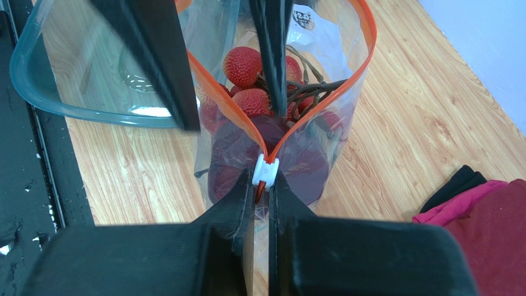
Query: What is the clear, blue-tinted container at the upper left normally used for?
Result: Holding or storing things
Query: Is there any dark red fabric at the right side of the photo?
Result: Yes, there is dark red fabric at the lower right.
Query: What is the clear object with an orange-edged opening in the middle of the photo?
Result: It is a clear plastic zip bag.
